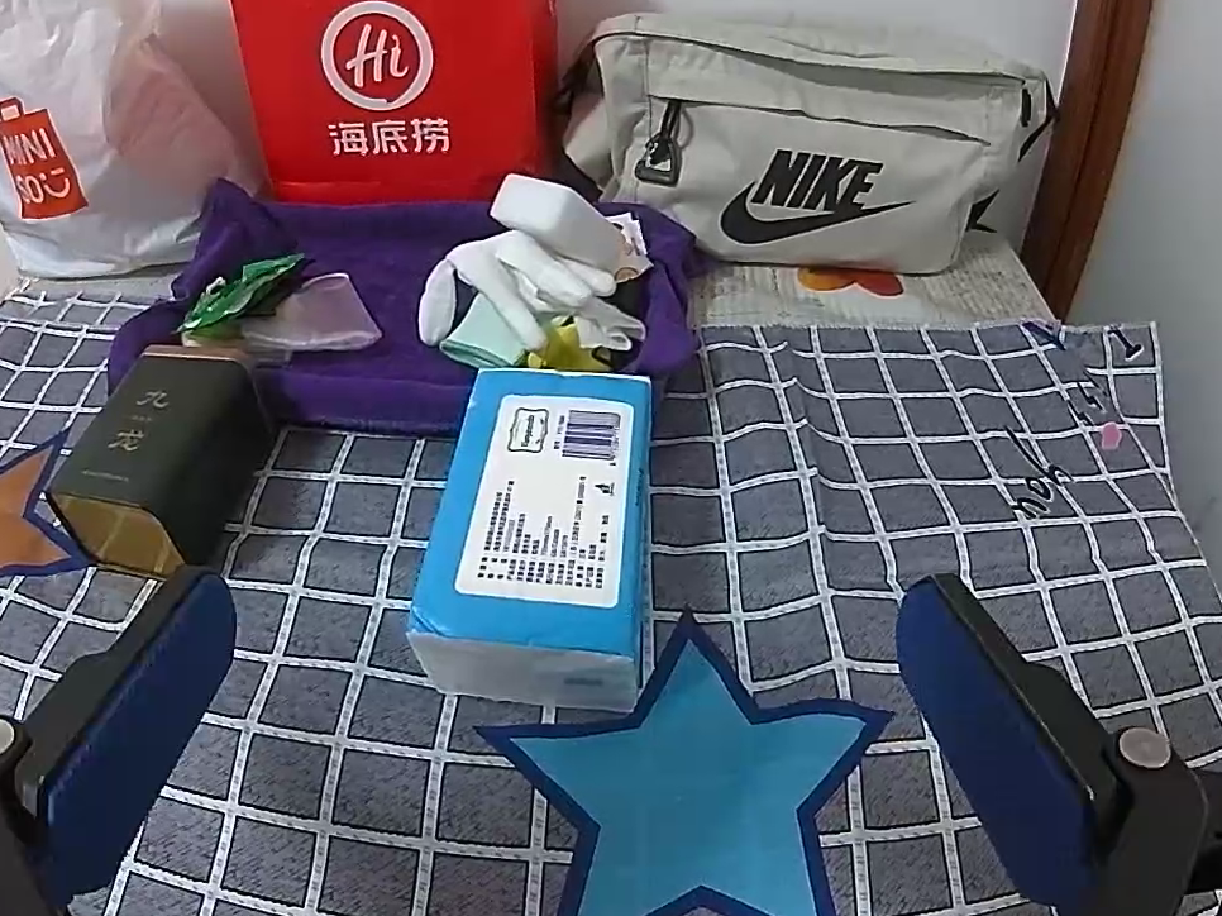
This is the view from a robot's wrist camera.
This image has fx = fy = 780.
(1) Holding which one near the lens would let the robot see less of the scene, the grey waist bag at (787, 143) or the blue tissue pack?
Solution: The grey waist bag.
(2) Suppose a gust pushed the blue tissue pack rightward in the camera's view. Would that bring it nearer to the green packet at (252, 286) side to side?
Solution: No.
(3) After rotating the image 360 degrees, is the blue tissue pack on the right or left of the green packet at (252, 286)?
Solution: Right.
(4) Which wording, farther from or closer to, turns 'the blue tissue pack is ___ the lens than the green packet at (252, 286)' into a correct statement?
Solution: Closer to.
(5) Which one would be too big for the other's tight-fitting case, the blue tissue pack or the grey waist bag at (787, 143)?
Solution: The grey waist bag.
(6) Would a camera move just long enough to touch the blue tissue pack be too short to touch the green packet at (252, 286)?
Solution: Yes.
